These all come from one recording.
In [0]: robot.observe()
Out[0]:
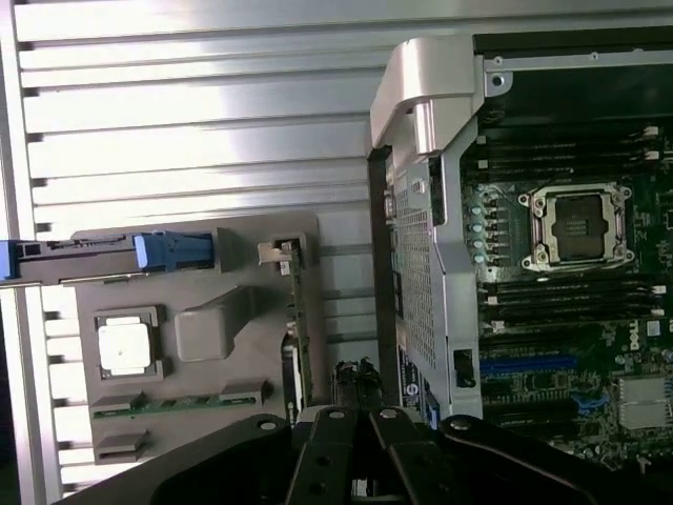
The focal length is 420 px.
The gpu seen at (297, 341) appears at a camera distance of 307 millimeters.
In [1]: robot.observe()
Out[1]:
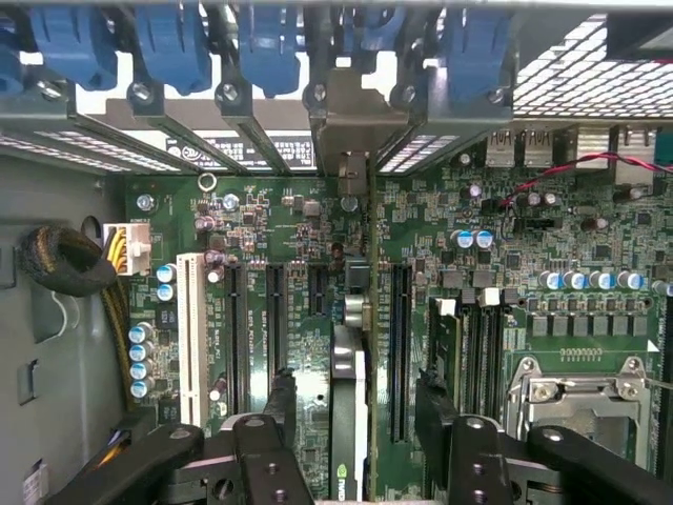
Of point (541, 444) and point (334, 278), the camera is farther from point (334, 278).
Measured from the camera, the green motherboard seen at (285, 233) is 205 millimeters away.
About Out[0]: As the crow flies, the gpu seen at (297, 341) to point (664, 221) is 340 millimeters.
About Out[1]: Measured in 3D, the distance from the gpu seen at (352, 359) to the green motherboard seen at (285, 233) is 86 millimeters.
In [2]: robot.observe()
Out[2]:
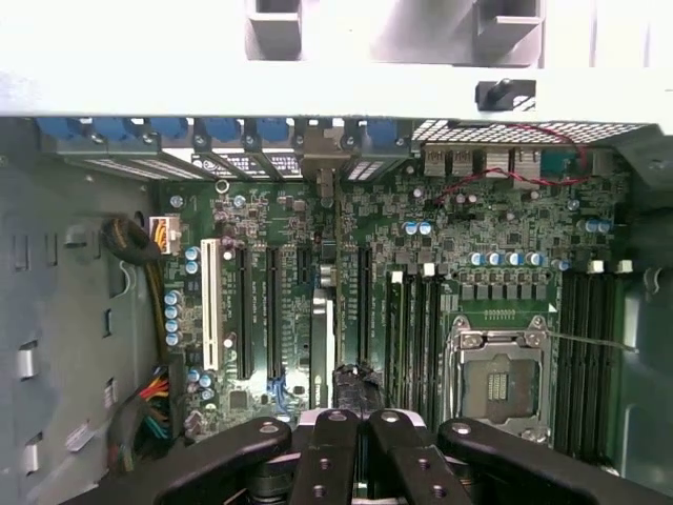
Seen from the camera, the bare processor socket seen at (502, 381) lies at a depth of 291 millimeters.
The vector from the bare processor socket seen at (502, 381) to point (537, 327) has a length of 46 millimeters.
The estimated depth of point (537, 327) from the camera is 291 millimeters.
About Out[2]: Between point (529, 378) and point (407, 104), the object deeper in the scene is point (529, 378).
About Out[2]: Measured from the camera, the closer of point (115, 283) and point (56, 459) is point (56, 459).
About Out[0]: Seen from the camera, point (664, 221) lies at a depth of 365 millimeters.
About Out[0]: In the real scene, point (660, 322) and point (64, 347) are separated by 540 millimeters, point to point.
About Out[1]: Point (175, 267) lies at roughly 202 millimeters from the camera.
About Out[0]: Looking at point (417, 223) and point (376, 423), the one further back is point (417, 223).
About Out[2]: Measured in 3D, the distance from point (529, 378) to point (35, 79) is 316 millimeters.
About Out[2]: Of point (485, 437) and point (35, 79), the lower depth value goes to point (485, 437).
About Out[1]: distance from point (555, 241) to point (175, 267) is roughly 191 millimeters
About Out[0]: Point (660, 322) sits 369 millimeters from the camera.
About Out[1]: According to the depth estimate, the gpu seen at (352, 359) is 140 millimeters from the camera.
